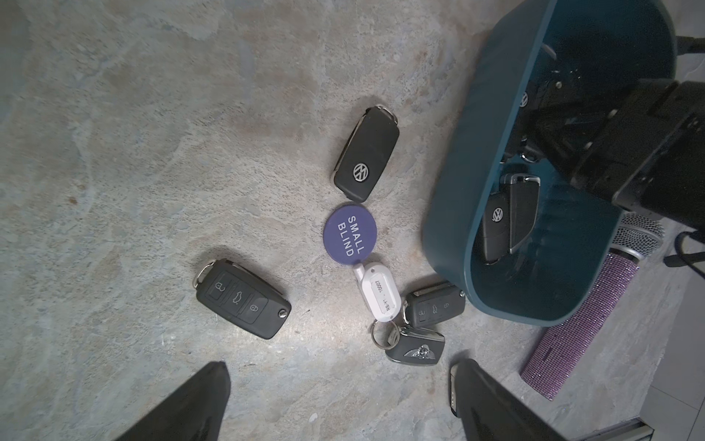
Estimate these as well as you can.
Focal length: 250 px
the storage box at (465, 199) position wrt fingertips = right 90mm, up 25mm, forward 110mm
planar TCP move to the VW key at (368, 153) = right 19mm, up 54mm
the winged-badge key at (418, 347) horizontal offset from tool tip = right 71mm
the winged-badge key at (418, 347) along-axis distance ahead of gripper = 98mm
depth to the three-button key at (241, 301) = 170mm
range to the white tag at (379, 294) from gripper tips = 121mm
